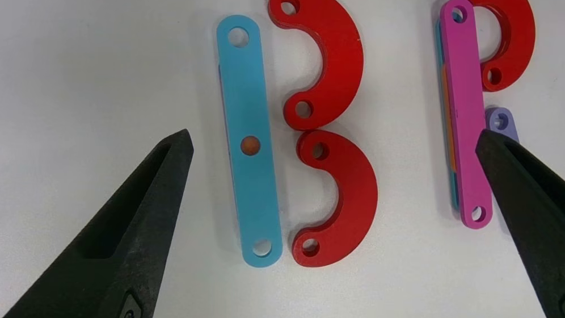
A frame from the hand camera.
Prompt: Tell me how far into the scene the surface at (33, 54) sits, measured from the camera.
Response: 16.6 cm

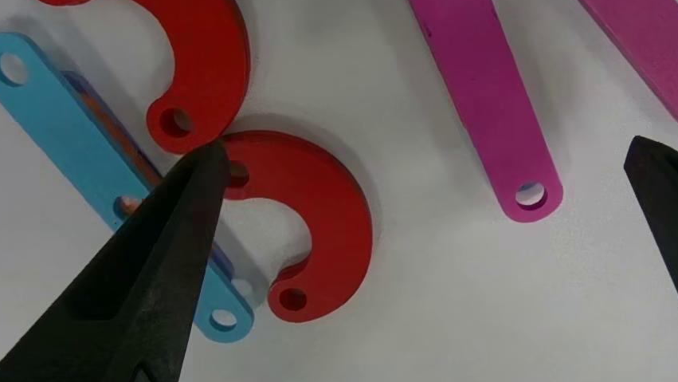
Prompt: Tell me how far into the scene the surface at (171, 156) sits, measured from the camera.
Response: 17.3 cm

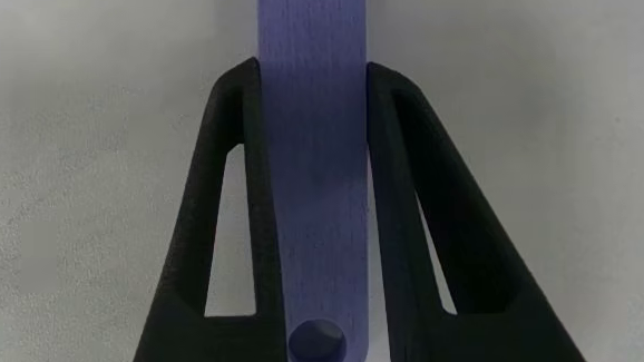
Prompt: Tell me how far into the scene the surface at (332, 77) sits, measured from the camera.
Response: 11.1 cm

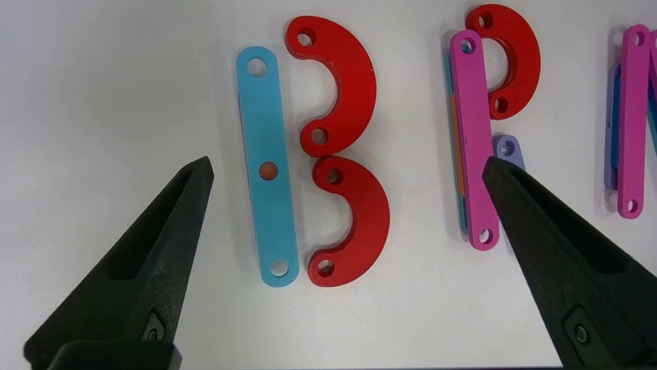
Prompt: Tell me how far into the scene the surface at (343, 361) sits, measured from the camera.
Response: 20.4 cm

